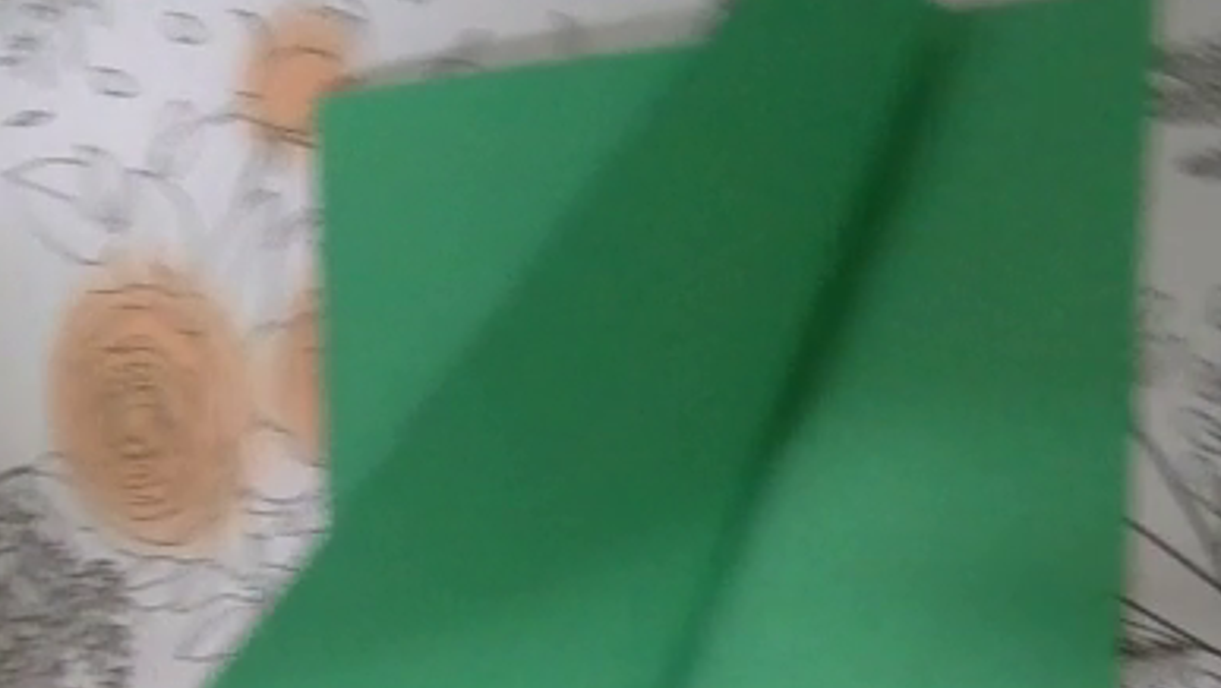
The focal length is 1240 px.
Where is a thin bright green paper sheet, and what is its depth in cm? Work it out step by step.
Position in the image: (695, 626)
Edge pixels: (314, 564), (1111, 616)
Span in pixels = sqrt((1111 - 314)**2 + (616 - 564)**2) = 799 px
Actual span ~ 9.2 cm
Depth = focal length * actual span / span in pixels = 1240 * 9.2 / 799 = 14.3 cm
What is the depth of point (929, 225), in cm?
11.9
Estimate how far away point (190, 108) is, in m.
0.17
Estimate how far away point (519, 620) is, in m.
0.15
